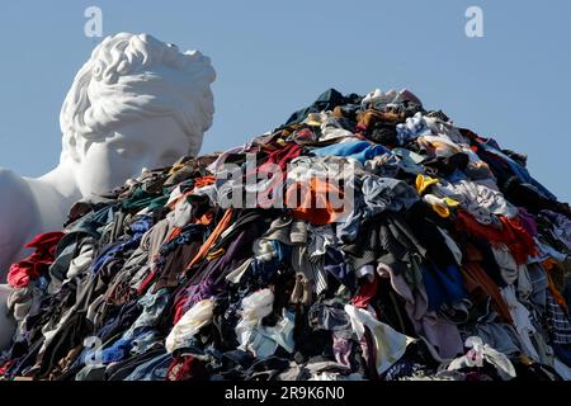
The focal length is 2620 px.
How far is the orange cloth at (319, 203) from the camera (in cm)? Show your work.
Opposite edges: (285, 201), (344, 201)
Real span ≈ 32.1 cm
Span in pixels = 344 − 285 = 59 px
Distance = focal length × real span ÷ span in pixels = 2620 × 32.1 ÷ 59 = 1425.5 cm
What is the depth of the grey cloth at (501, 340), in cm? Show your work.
Opposite edges: (480, 323), (521, 351)
Real span ≈ 26.7 cm
Span in pixels = √((521 − 480)² + (351 − 323)²) = 50 px
Distance = focal length × real span ÷ span in pixels = 2620 × 26.7 ÷ 50 = 1399.1 cm
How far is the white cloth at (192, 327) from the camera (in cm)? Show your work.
Opposite edges: (214, 300), (166, 351)
Real span ≈ 36.5 cm
Span in pixels = √((214 − 166)² + (351 − 300)²) = 70 px
Distance = focal length × real span ÷ span in pixels = 2620 × 36.5 ÷ 70 = 1366.1 cm
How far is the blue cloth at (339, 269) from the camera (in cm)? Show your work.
Opposite edges: (327, 246), (350, 288)
Real span ≈ 25.1 cm
Span in pixels = √((350 − 327)² + (288 − 246)²) = 48 px
Distance = focal length × real span ÷ span in pixels = 2620 × 25.1 ÷ 48 = 1370.0 cm
